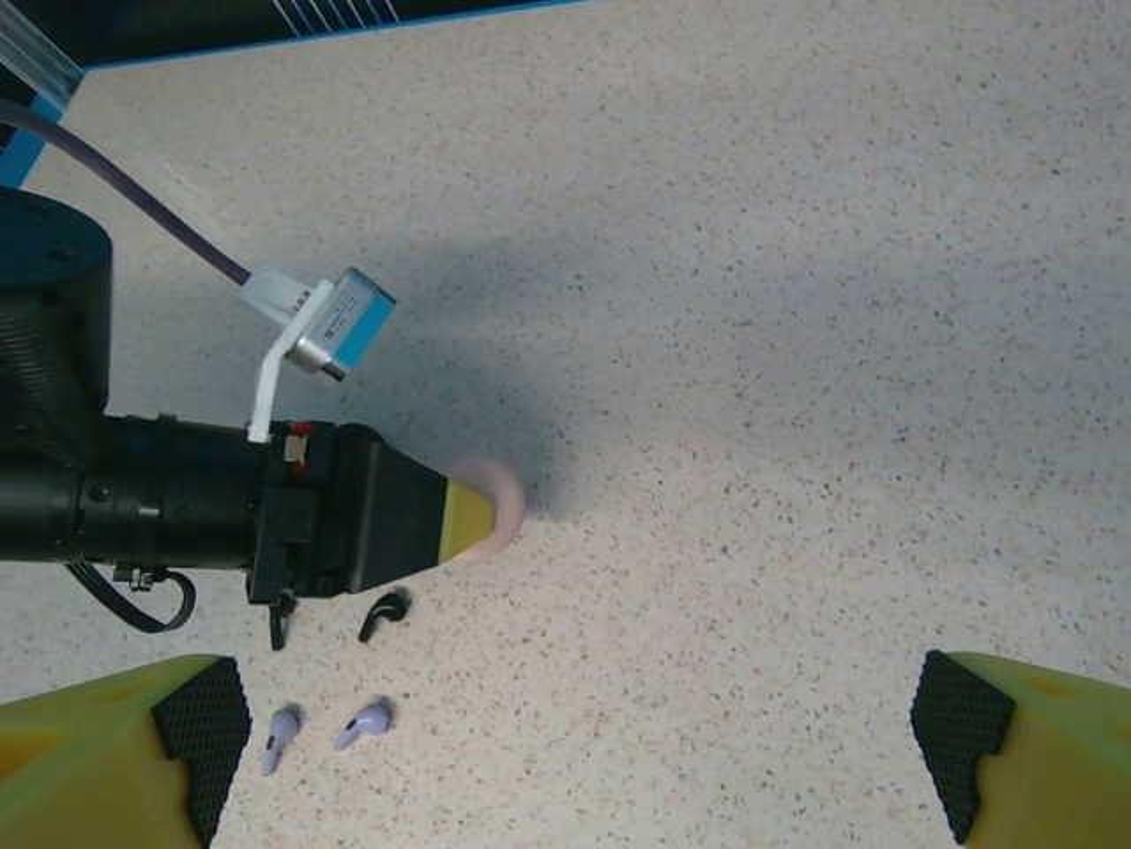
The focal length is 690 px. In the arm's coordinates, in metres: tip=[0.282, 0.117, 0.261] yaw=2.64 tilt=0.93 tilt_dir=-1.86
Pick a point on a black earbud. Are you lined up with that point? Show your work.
Black earbud: pixel (384, 612)
Where the gripper would land if lowered vertically: (731, 736)
Gap right in the picture ~ -0.177 m
Gap up in the picture ~ 0.064 m
Picture right, in the arm's axes = (cos(yaw), sin(yaw)) = (cos(2.64), sin(2.64)) = (-0.877, 0.481)
Picture up, in the arm's axes = (-sin(yaw), cos(yaw)) = (-0.481, -0.877)
Move = gap right * picture right + gap up * picture up = -0.177 * (-0.877, 0.481) + 0.064 * (-0.481, -0.877) = (0.124, -0.141) m
New position = tip + move = (0.282, 0.117) + (0.124, -0.141) = (0.406, -0.024) m
Distance to move = sqrt(0.124**2 + (-0.141)**2) = 0.188 m
Lined up (within 0.02 m)? 0.188 >= 0.02, so no
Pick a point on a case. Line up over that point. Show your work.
Case: pixel (509, 503)
Where the gripper would land if lowered vertically: (731, 736)
Gap right in the picture ~ -0.092 m
Gap up in the picture ~ 0.106 m
Picture right, in the arm's axes = (cos(yaw), sin(yaw)) = (cos(2.64), sin(2.64)) = (-0.877, 0.481)
Picture up, in the arm's axes = (-sin(yaw), cos(yaw)) = (-0.481, -0.877)
Move = gap right * picture right + gap up * picture up = -0.092 * (-0.877, 0.481) + 0.106 * (-0.481, -0.877) = (0.030, -0.137) m
New position = tip + move = (0.282, 0.117) + (0.030, -0.137) = (0.312, -0.020) m
Distance to move = sqrt(0.030**2 + (-0.137)**2) = 0.140 m
Lined up before the move (within 0.02 m)? 0.140 >= 0.02, so no
